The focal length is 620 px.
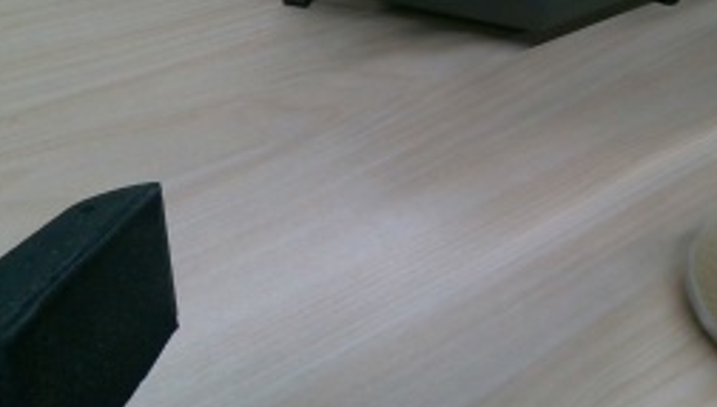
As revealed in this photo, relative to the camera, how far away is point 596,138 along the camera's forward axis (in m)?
0.281

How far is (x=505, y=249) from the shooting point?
9.50 inches

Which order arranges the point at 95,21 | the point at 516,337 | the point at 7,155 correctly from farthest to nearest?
the point at 95,21 → the point at 7,155 → the point at 516,337

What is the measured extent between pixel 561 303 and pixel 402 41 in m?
0.160

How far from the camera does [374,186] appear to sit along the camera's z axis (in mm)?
258

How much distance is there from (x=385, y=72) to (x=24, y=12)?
183 mm

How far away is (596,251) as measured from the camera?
242 millimetres

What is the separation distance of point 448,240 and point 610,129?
0.107m

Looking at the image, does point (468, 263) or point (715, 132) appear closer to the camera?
point (468, 263)

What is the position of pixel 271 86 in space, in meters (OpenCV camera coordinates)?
(-0.040, -0.055, 0.290)

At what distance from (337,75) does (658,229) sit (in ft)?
0.529

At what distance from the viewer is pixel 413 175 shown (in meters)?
0.262

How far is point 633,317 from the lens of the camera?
0.225 meters

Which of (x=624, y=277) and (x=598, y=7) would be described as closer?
(x=624, y=277)

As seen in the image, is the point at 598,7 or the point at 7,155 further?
the point at 598,7

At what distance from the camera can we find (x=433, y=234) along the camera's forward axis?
0.799 ft

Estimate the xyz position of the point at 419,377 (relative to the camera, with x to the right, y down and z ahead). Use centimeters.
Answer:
(2.1, 5.8, 20.8)

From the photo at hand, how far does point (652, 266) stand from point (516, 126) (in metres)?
0.087

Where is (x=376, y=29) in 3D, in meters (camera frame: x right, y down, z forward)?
(0.010, -0.092, 0.322)

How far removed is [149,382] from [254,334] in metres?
0.036

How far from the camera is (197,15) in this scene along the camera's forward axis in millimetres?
321

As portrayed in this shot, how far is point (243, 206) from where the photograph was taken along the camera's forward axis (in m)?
0.248

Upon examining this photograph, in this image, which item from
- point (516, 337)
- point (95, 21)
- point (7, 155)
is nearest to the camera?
point (516, 337)
